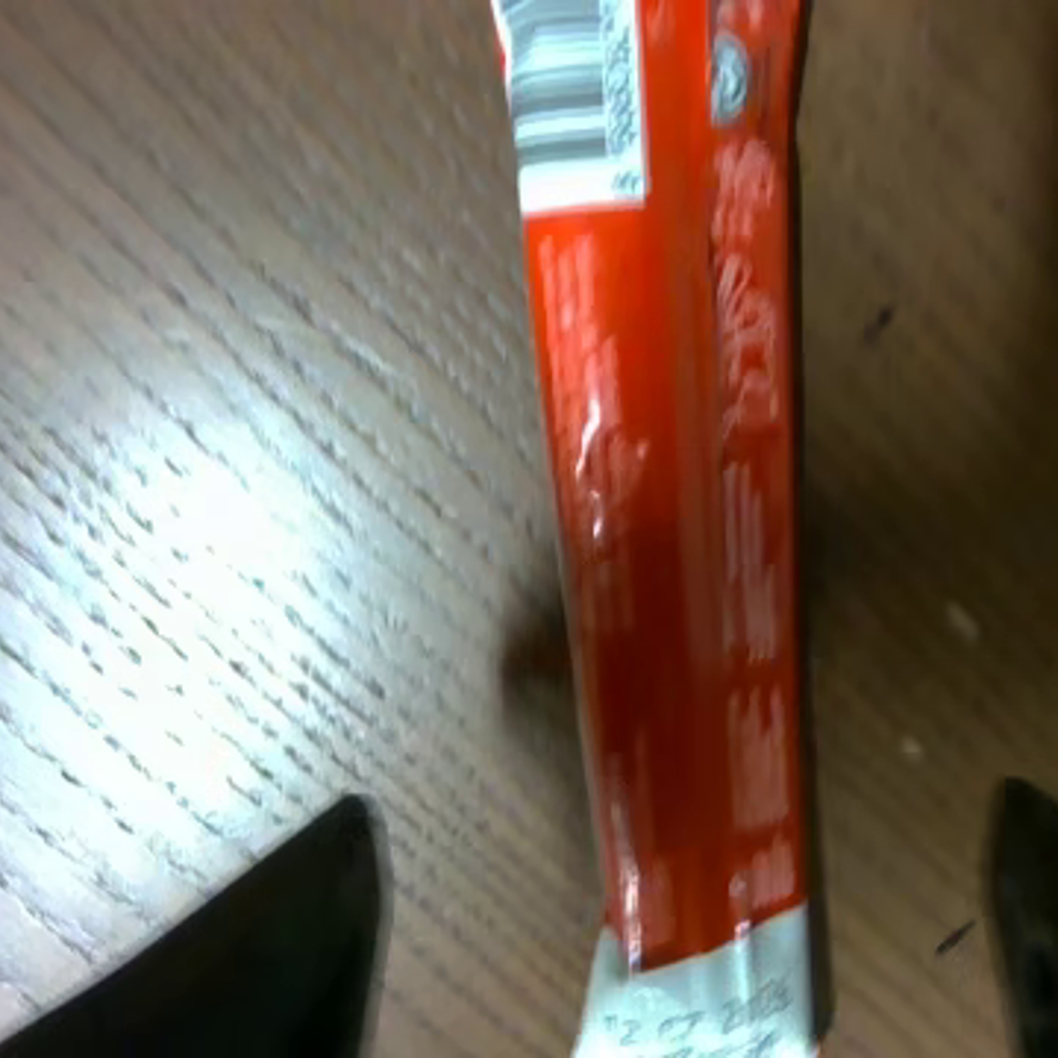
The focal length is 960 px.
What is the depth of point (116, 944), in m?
0.125
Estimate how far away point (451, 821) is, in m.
0.123
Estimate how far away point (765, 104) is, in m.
0.094
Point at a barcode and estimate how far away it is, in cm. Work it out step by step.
Pixel: (574, 77)
Endpoints: (513, 107), (639, 98)
Apparent span = √((639 − 513)² + (107 − 98)²) = 126 px
Physical span ≈ 1.1 cm
Distance = focal length × physical span ÷ apparent span = 960 × 1.1 ÷ 126 = 8.4 cm
